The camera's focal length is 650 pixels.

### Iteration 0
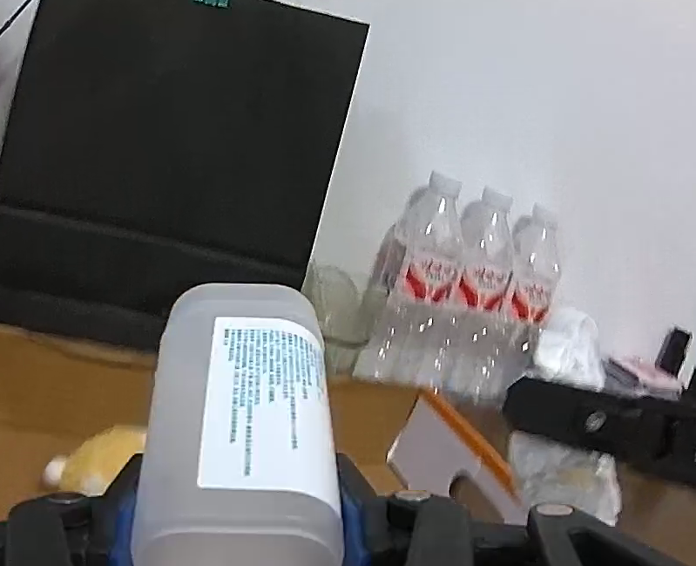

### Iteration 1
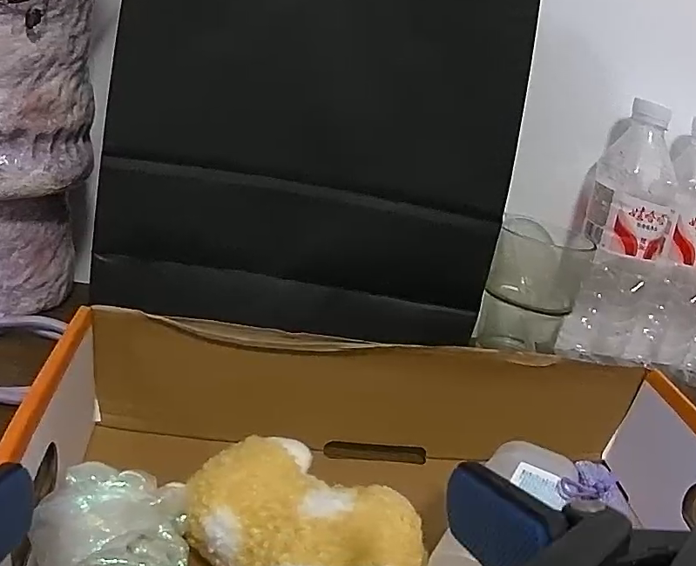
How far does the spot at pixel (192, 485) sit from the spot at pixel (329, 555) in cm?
7.0

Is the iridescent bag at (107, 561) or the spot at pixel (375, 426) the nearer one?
iridescent bag at (107, 561)

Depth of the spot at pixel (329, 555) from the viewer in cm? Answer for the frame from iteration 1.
20.5

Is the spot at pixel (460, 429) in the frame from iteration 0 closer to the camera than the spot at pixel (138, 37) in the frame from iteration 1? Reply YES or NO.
NO

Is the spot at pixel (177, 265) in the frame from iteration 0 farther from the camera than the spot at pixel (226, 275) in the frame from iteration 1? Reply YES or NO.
YES

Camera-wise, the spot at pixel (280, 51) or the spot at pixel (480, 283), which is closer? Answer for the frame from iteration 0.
spot at pixel (280, 51)

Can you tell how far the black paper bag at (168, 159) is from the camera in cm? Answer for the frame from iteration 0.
46.2

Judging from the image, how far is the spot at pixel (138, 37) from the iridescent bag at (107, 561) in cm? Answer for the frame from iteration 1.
29.0

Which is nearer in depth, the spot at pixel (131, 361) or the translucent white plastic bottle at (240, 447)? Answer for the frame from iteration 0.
translucent white plastic bottle at (240, 447)

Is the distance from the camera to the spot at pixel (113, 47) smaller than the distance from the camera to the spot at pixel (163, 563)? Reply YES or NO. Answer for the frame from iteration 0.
NO

